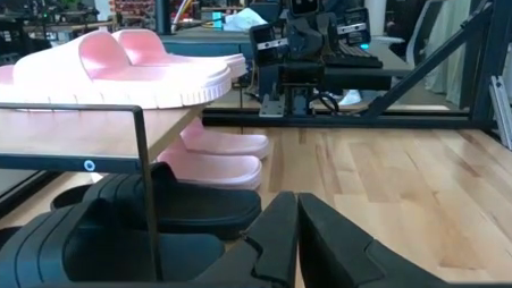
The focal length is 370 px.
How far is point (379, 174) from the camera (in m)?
0.562
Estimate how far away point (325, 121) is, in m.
0.740
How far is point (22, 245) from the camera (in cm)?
32.2
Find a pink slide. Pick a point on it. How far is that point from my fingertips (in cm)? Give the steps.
Where the fingertips would meet: pixel (297, 206), depth ≈ 11.0 cm
Pink slide: pixel (82, 72), depth ≈ 35.6 cm
Ahead = object depth - fingertip depth = 35.6 - 11.0 = 24.6 cm
Right of the fingertips ≈ -18.6 cm
Down from the fingertips ≈ -8.8 cm
Straight-line distance = sqrt(ahead^2 + right^2 + down^2) = sqrt(24.6^2 + (-18.6)^2 + (-8.8)^2) = 32.1 cm
